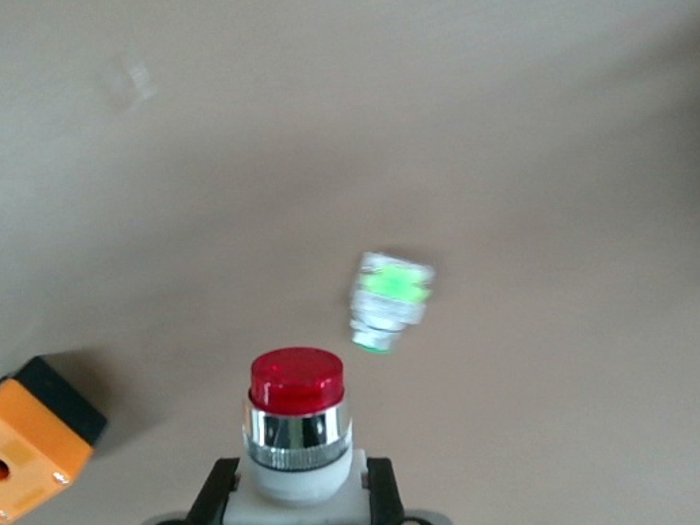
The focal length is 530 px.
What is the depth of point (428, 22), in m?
0.29
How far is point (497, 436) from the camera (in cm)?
41.1
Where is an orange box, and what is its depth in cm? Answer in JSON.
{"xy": [18, 448], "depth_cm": 34.0}
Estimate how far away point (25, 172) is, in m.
0.33
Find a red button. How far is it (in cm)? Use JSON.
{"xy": [295, 380], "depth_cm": 12.4}
